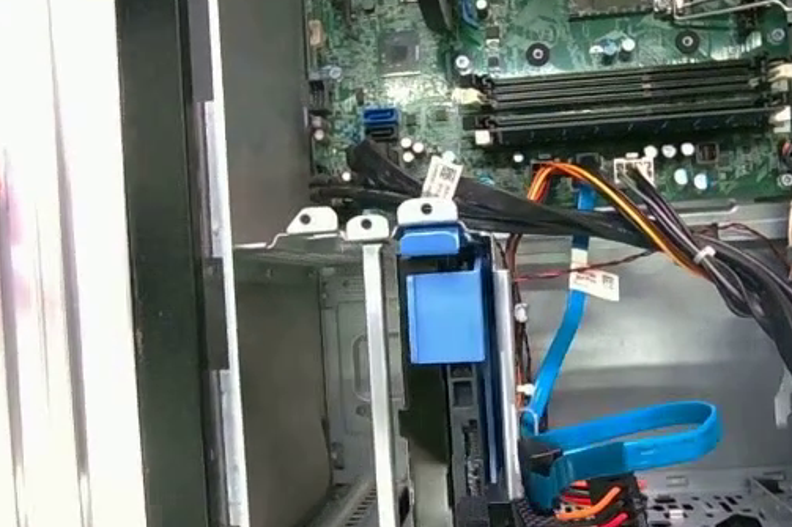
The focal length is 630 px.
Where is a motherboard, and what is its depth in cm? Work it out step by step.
Pixel: (498, 38)
Edge pixels: (307, 51), (791, 51)
Apparent size = 791 - 307 = 484 px
Actual size ~ 24.7 cm
Depth = focal length * actual size / apparent size = 630 * 24.7 / 484 = 32.2 cm
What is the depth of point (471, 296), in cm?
18.2
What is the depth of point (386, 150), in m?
0.29
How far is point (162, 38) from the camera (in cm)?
17.2
